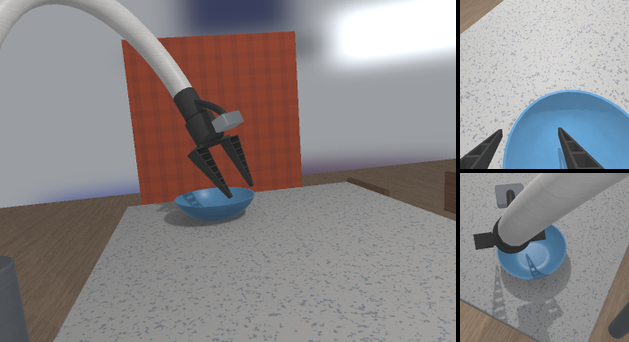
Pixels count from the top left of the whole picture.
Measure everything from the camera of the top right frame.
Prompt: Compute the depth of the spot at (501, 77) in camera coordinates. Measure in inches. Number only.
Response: 7.3

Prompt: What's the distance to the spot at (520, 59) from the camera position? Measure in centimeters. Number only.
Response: 19.9

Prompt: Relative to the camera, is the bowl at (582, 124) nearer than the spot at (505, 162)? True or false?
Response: False

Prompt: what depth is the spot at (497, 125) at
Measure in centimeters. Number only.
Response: 15.4

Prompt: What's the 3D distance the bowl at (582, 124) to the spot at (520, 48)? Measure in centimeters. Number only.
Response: 18.3

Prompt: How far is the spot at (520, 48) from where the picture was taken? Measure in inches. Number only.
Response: 8.3

